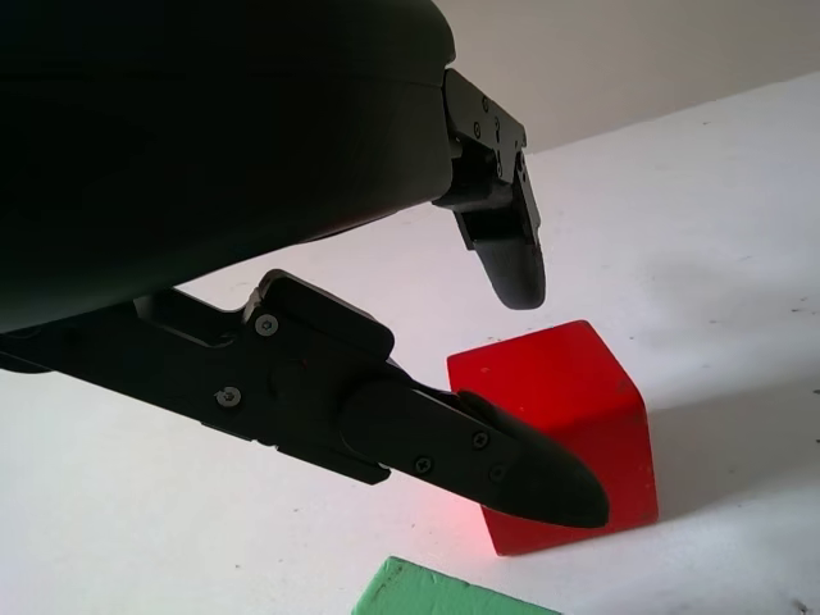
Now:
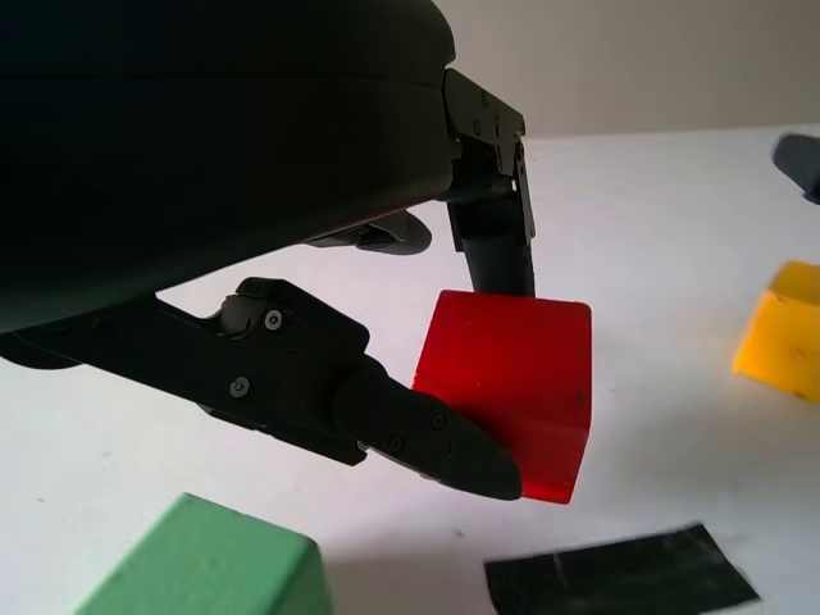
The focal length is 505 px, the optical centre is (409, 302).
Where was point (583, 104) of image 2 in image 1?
[794, 43]
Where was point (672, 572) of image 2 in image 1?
out of view
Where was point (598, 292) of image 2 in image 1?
out of view
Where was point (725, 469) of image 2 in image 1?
out of view
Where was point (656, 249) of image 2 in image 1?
out of view
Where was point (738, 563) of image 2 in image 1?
out of view
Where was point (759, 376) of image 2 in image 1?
out of view
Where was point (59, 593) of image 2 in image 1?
out of view
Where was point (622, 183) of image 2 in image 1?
out of view
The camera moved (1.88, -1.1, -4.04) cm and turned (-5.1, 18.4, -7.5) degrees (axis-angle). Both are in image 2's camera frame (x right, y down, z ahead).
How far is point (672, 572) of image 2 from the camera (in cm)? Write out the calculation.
In image 1: out of view, so can't triangulate
Estimated depth ≈ 17.1 cm
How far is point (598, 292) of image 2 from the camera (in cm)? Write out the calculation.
In image 1: out of view, so can't triangulate
Estimated depth ≈ 29.1 cm
